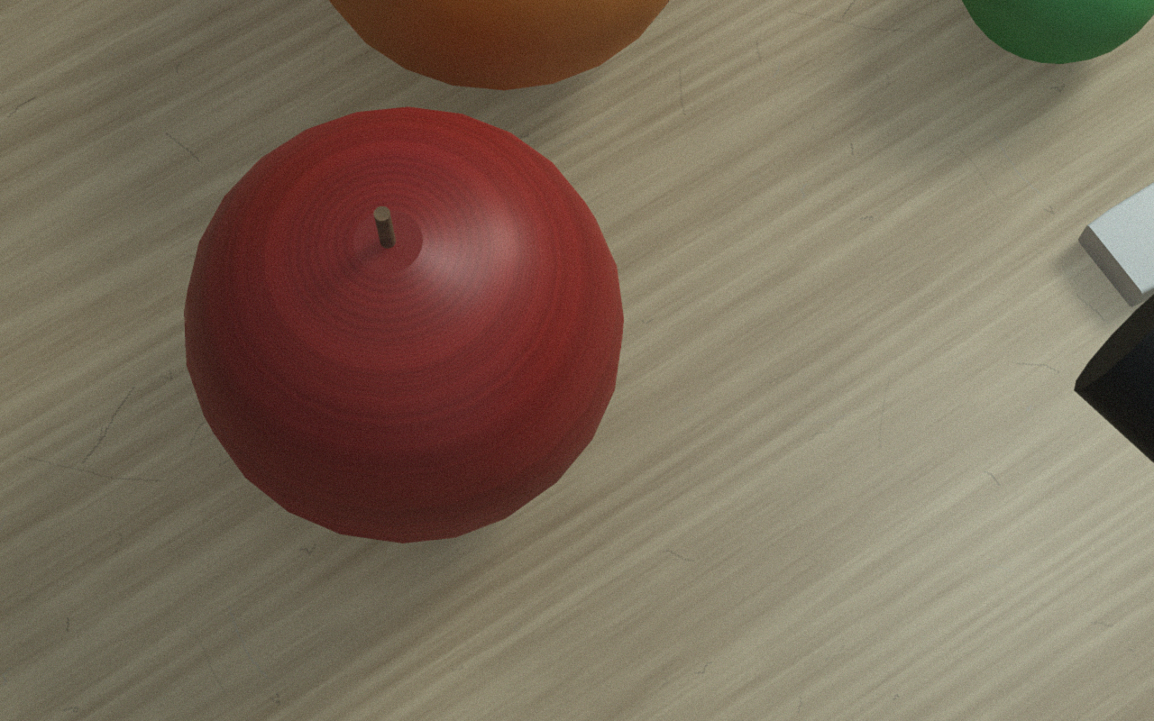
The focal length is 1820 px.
Q1. Which is the closer of the two, point 1141,422 or point 92,214? Answer in a sentence.
A1. I'd say point 1141,422.

Q2. Which is farther from the spot the photo was taken from, point 566,414 or point 1050,460? Answer in a sentence.
A2. That's point 1050,460.

Q3. please estimate depth for point 923,556
Tell me briefly.
A3. Roughly 34.4 cm from the viewpoint.

Q4. Give the depth of point 730,533 relative to the camera. Tell me briefly.
A4. About 34.5 cm from the camera.

Q5. How long would a straight line from point 1050,460 to point 50,336 be? Answer in a sentence.
A5. I'd say 19.6 cm.

Q6. Distance from point 730,533 to point 92,214? Tell me briefly.
A6. Somewhere around 14.3 cm.

Q7. What is the distance between the camera and point 50,336? Tell me briefly.
A7. Somewhere near 35.9 cm.

